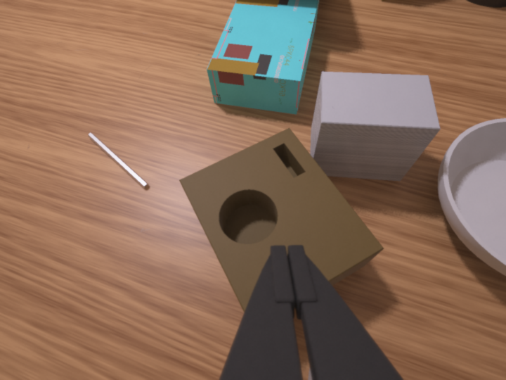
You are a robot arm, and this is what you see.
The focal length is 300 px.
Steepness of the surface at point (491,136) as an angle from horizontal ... 66°
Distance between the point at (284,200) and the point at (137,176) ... 4 inches
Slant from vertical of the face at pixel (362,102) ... 90°
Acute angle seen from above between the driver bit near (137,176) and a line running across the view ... 42°
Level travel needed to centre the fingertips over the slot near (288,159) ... 2 inches
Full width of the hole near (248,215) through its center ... 1 inch
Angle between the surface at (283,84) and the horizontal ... 90°
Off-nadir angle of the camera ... 28°
